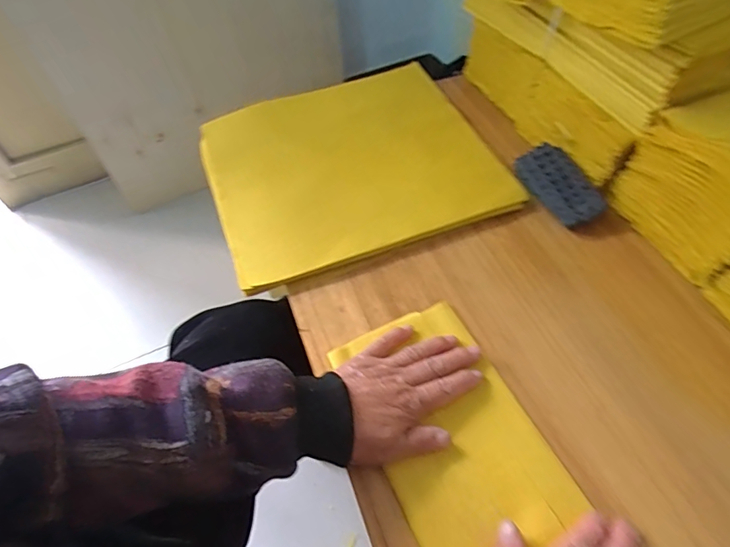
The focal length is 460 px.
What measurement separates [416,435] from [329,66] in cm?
99.6

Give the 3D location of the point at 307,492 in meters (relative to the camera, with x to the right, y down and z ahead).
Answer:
(-0.098, 0.371, 0.776)

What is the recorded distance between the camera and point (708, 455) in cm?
35.7

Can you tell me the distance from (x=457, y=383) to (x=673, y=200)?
27.7 centimetres

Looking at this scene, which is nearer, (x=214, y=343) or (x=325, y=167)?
(x=214, y=343)

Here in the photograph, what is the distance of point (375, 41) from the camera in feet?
4.130

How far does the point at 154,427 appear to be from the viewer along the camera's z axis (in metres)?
0.292

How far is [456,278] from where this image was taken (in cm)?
47.1

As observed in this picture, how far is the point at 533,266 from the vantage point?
47.5 cm

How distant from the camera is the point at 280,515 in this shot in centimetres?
76.1

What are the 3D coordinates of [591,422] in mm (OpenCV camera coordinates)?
(188, 124, 382)

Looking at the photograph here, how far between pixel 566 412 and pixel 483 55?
474 mm

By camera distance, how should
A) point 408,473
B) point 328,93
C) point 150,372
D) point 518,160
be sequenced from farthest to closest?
1. point 328,93
2. point 518,160
3. point 408,473
4. point 150,372

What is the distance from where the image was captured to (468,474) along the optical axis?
0.354 m

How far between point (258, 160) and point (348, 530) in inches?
23.60

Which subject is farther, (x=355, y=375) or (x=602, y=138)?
(x=602, y=138)

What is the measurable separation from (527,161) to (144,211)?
1.014 meters

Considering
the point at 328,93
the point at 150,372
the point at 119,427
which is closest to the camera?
the point at 119,427

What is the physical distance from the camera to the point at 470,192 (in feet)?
1.699

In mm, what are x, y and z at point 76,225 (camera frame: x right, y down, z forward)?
(-758, -128, 1207)

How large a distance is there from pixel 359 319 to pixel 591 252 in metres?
0.251

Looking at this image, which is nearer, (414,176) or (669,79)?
(669,79)

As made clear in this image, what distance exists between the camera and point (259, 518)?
2.476 ft
